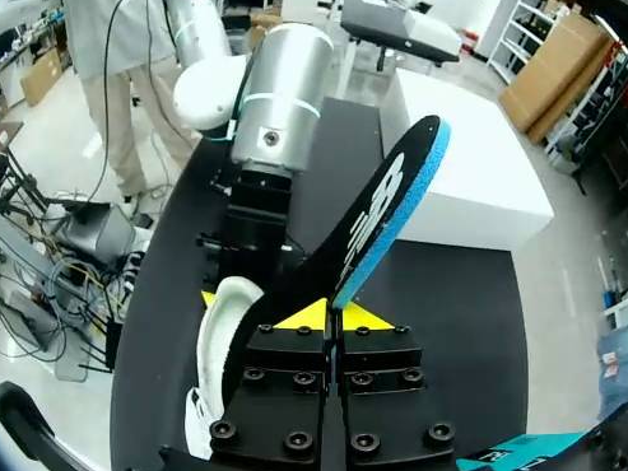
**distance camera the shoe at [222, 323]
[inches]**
about 12.0 inches

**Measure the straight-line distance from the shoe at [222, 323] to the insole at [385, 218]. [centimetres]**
about 27.9 centimetres

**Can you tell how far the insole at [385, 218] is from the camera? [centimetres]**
about 9.1 centimetres

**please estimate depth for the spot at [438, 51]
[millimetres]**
about 1091 millimetres

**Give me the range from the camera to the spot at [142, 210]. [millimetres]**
about 1233 millimetres

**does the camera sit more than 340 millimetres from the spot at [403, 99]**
yes

